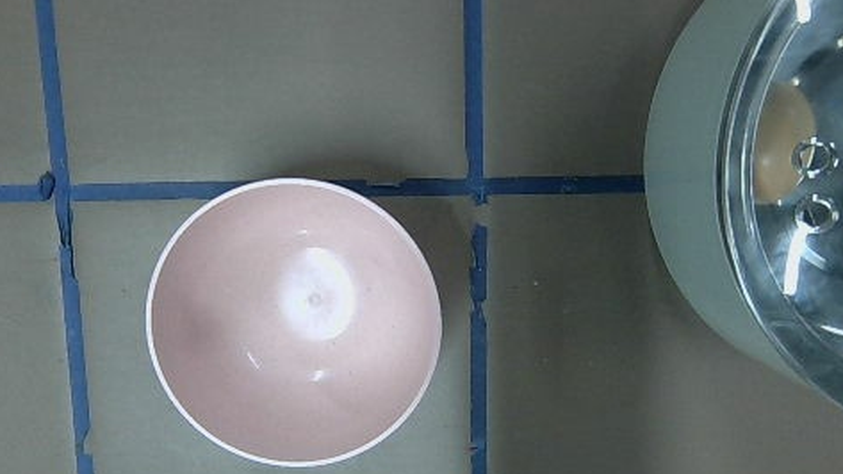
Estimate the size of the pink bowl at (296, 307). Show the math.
Actual size ~ 14.8 cm
Edge pixels: (161, 256), (425, 388)
Apparent size = sqrt((425 - 161)**2 + (388 - 256)**2) = 295 px
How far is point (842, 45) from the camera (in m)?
0.407
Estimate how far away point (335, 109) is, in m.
0.462
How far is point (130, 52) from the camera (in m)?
0.458
